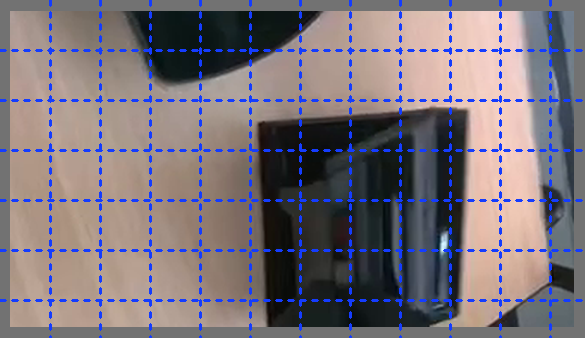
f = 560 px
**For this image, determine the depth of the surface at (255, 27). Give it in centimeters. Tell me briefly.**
That's 11.0 cm.

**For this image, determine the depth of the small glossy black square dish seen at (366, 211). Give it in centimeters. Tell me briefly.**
That's 12.7 cm.

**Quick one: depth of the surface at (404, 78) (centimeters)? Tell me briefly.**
About 17.9 cm from the camera.

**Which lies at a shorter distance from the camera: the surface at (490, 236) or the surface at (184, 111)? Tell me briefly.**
The surface at (184, 111), by the look of it.

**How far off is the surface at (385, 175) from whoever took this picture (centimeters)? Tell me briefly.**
It's about 13.2 cm away.

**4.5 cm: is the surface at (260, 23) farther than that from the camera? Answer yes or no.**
yes

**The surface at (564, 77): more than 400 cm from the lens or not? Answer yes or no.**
no

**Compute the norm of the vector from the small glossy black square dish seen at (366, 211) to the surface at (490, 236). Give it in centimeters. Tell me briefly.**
It's about 10.2 cm.

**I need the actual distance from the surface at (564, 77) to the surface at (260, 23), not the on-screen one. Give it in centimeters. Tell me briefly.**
It's about 191.0 cm.

